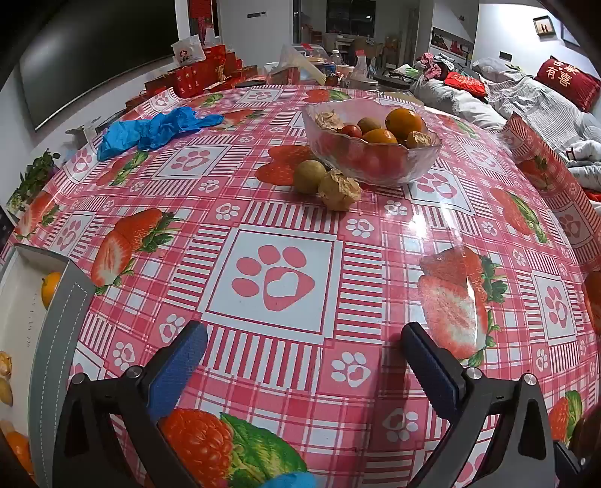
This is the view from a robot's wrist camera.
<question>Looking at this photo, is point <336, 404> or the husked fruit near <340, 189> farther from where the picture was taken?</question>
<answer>husked fruit near <340, 189></answer>
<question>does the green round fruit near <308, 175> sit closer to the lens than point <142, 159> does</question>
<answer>Yes.</answer>
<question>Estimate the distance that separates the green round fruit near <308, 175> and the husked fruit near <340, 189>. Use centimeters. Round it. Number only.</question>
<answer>3</answer>
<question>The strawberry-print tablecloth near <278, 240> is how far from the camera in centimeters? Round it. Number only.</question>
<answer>15</answer>
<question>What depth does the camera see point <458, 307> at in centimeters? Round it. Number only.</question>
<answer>12</answer>
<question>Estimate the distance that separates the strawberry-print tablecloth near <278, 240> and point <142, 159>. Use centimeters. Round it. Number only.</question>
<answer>25</answer>
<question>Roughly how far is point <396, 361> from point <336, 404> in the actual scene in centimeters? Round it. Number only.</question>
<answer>4</answer>
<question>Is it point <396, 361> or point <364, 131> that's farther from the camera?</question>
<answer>point <364, 131></answer>
